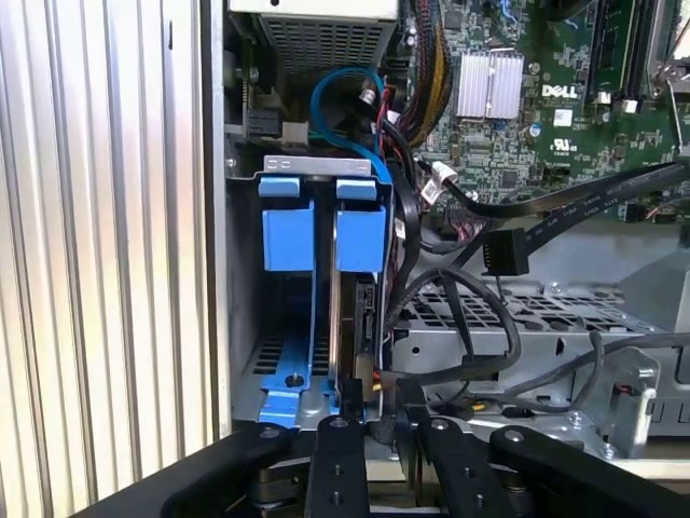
[request] Which of these is closer to the viewer: the spot at (x=239, y=389) or the spot at (x=626, y=230)?
[reply] The spot at (x=239, y=389)
[request] From the camera's point of view, which is nearer: the spot at (x=562, y=363) or the spot at (x=339, y=365)?
[reply] The spot at (x=339, y=365)
[request] Say the depth of the spot at (x=578, y=139). Report lengths in millimetres. A rough figure will do.
[reply] Around 311mm
